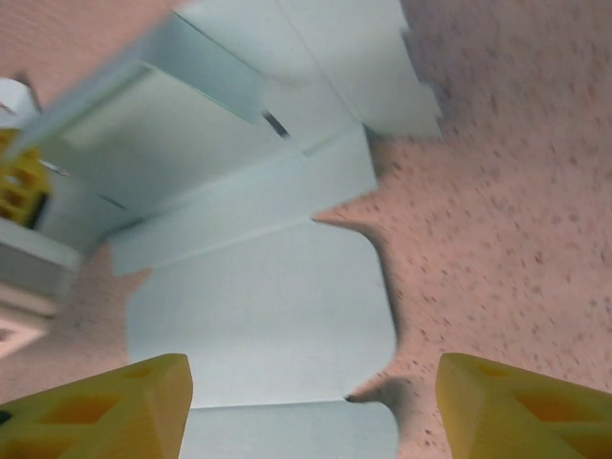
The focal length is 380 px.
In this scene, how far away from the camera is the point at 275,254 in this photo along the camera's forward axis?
230 millimetres

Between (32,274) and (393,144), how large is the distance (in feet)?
0.550

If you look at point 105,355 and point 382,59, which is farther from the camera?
point 105,355

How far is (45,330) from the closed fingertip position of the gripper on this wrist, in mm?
96

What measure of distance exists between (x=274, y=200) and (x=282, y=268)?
42mm

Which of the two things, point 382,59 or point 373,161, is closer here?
point 382,59

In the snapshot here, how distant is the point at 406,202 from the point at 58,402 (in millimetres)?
165

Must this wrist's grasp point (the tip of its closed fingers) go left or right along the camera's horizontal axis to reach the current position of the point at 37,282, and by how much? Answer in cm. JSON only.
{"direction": "left", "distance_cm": 9.0}

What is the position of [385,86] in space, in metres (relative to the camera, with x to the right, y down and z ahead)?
(0.035, -0.066, 0.167)

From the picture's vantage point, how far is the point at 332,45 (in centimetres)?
15.3

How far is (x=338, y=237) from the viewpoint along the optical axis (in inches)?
8.28

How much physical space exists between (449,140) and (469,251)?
5.6 cm

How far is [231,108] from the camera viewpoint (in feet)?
0.499

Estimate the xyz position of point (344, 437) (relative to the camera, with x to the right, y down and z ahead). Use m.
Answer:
(0.020, 0.110, 0.200)

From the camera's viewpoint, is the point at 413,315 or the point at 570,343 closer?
the point at 570,343

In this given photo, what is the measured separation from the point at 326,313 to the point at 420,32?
159mm

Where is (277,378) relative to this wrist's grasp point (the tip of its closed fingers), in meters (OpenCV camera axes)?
(-0.019, 0.052, 0.130)

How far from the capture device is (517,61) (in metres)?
0.172

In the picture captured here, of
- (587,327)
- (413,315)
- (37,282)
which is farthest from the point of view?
(413,315)

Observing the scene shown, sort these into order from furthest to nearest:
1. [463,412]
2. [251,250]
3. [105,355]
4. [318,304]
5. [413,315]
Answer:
1. [105,355]
2. [251,250]
3. [318,304]
4. [413,315]
5. [463,412]

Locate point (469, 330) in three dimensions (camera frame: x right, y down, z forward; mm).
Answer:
(76, 45, 174)

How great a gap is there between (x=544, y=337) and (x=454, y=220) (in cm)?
6.3

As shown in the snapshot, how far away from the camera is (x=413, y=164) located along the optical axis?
7.59 inches

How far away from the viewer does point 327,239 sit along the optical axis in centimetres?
21.3

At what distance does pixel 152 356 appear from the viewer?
0.276 m

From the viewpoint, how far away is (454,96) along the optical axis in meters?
0.185

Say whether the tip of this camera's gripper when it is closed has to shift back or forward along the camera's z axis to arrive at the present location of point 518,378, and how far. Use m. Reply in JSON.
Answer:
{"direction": "back", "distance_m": 0.019}
